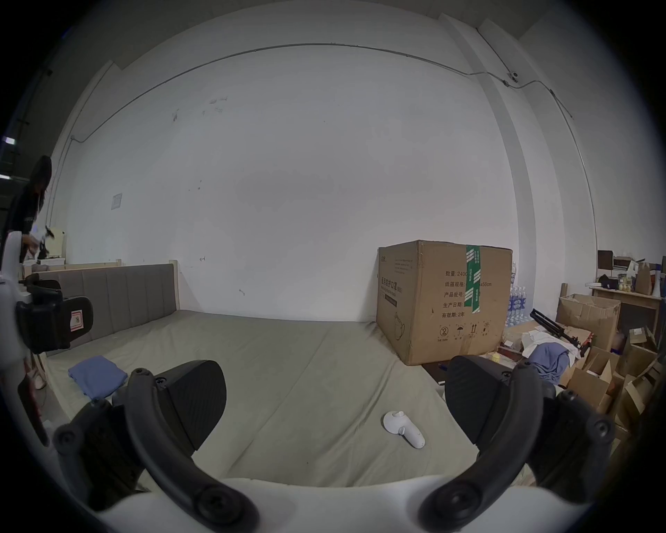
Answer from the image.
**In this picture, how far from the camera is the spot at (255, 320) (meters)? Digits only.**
1.189

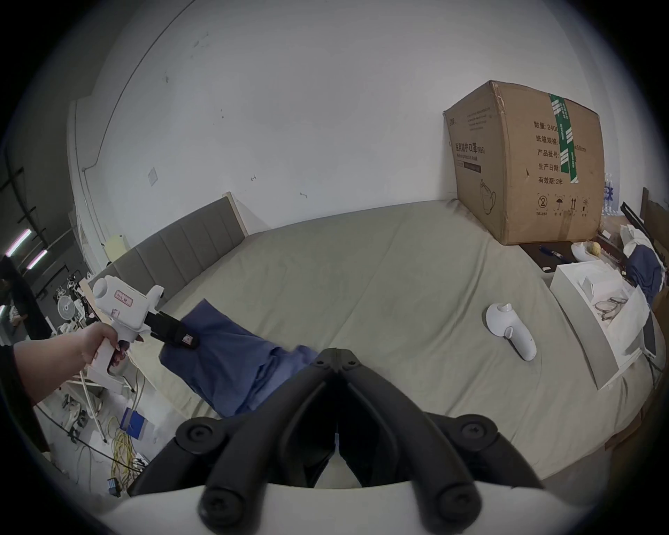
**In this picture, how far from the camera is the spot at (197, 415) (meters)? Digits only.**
0.263

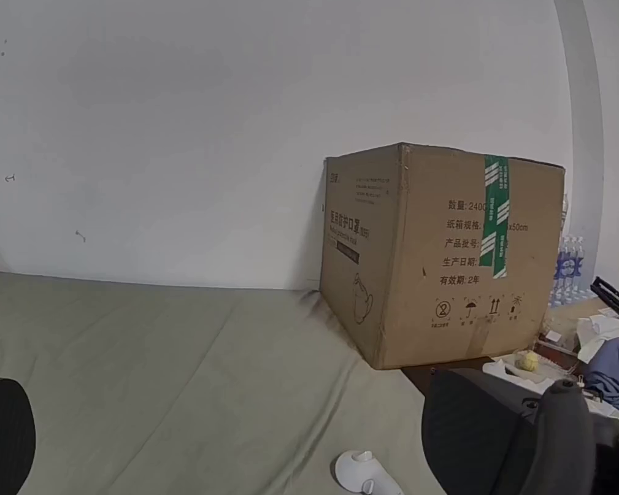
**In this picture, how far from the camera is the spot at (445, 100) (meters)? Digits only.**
1.349

